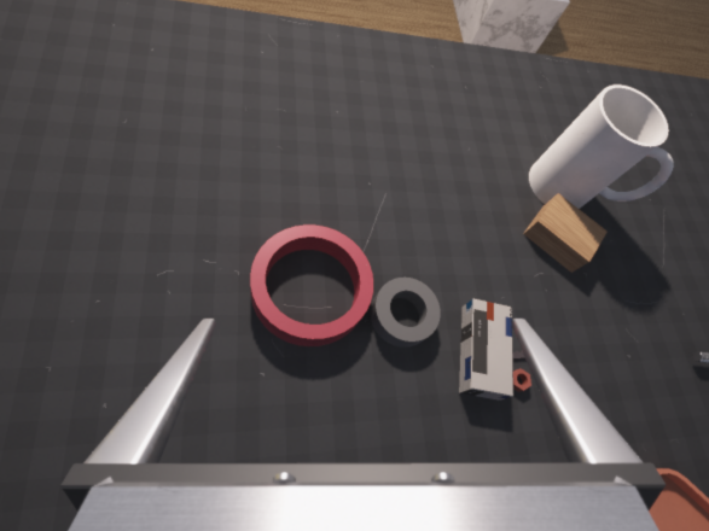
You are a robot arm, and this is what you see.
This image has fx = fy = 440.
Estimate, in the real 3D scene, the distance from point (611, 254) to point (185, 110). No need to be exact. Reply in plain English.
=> Point (611, 254) and point (185, 110) are 46cm apart.
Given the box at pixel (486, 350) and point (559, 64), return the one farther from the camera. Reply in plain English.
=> Of the pair the box at pixel (486, 350) and point (559, 64), the one farther out is point (559, 64).
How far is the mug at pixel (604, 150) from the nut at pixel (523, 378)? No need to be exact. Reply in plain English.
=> A string stretched from the mug at pixel (604, 150) to the nut at pixel (523, 378) would measure 22cm.
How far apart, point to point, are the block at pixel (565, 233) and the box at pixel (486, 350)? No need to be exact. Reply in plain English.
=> A string stretched from the block at pixel (565, 233) to the box at pixel (486, 350) would measure 16cm.
